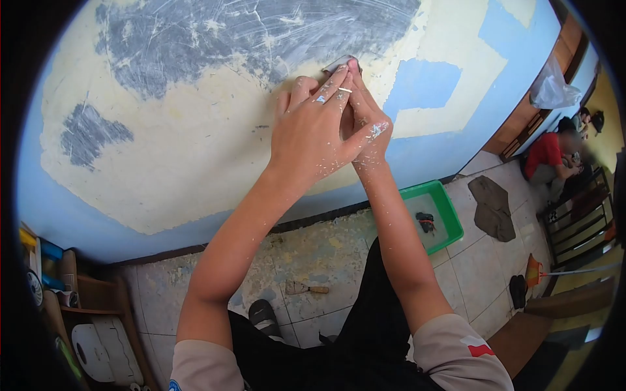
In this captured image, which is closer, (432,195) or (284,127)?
(284,127)

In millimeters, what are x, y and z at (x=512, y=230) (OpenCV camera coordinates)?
(1414, 254, 988)

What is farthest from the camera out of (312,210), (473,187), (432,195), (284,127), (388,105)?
(473,187)

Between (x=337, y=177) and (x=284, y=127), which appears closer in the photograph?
(x=284, y=127)

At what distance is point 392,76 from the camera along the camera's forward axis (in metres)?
0.29

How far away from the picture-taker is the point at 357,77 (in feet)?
0.85

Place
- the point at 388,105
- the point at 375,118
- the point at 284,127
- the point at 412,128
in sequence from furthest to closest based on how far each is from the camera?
the point at 412,128 → the point at 388,105 → the point at 375,118 → the point at 284,127

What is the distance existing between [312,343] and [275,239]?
47.2 cm

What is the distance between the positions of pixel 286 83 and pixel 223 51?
4.13 inches

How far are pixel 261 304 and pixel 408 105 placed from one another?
2.733 feet

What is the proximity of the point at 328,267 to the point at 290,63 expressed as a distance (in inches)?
29.34

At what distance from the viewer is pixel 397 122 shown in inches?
16.26

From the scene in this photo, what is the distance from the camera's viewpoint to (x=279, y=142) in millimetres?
234

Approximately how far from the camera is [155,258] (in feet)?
2.27

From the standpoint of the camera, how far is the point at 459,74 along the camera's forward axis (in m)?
0.30

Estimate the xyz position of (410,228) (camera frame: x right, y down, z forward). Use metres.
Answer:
(0.148, 0.054, 0.320)

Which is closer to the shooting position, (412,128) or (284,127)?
(284,127)

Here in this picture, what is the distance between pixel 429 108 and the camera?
1.288 feet

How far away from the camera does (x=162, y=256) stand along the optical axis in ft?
2.29

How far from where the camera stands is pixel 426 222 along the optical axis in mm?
873

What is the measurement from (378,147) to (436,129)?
323 mm

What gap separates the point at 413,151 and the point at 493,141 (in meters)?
1.31

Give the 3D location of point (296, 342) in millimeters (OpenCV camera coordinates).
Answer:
(-113, 584, 646)
